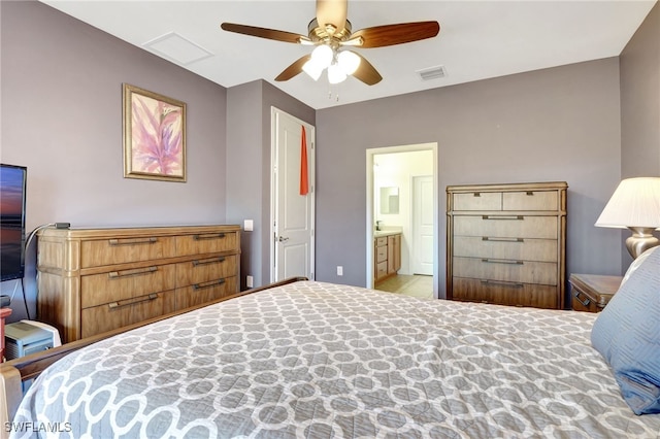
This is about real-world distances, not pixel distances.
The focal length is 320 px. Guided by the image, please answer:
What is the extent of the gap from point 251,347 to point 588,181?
3.45 m

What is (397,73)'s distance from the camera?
324cm

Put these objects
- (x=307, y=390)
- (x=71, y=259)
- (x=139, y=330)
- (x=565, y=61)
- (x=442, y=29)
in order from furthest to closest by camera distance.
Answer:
1. (x=565, y=61)
2. (x=442, y=29)
3. (x=71, y=259)
4. (x=139, y=330)
5. (x=307, y=390)

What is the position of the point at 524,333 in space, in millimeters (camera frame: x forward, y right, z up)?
(1170, 717, -420)

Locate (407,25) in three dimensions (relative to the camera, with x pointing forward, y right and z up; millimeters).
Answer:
(1730, 425, 1060)

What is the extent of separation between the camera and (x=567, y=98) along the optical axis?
308 cm

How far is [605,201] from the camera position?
9.64 feet

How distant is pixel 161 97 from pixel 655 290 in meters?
3.46

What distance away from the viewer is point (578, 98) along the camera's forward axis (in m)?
3.04

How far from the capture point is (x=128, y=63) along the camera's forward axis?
269cm

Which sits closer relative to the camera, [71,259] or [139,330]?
[139,330]

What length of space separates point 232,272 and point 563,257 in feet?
9.55

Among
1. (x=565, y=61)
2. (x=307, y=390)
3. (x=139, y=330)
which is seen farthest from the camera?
(x=565, y=61)

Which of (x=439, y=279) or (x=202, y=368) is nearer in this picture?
(x=202, y=368)

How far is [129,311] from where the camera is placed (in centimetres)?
219

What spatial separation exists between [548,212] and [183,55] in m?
3.49

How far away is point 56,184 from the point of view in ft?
7.40

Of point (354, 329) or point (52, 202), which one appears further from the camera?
point (52, 202)

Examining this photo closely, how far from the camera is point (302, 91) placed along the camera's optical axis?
12.2 feet

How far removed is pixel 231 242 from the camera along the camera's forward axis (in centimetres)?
299

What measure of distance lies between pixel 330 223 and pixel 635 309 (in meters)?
3.54

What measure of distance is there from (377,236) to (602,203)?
2.77 m

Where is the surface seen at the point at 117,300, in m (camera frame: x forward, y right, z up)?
(2.12, -1.43, -0.54)
